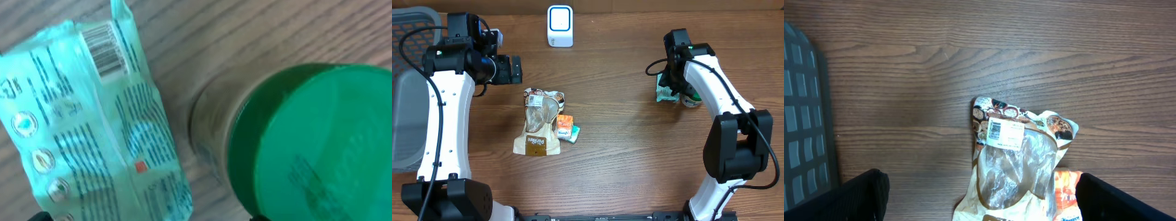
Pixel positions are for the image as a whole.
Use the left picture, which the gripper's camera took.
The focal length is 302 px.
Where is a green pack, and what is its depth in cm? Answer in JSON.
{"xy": [88, 139], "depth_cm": 13.9}
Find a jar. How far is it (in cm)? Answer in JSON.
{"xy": [329, 158], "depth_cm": 9.5}
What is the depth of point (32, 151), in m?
0.139
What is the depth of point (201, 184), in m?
0.179
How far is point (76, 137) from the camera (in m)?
0.138
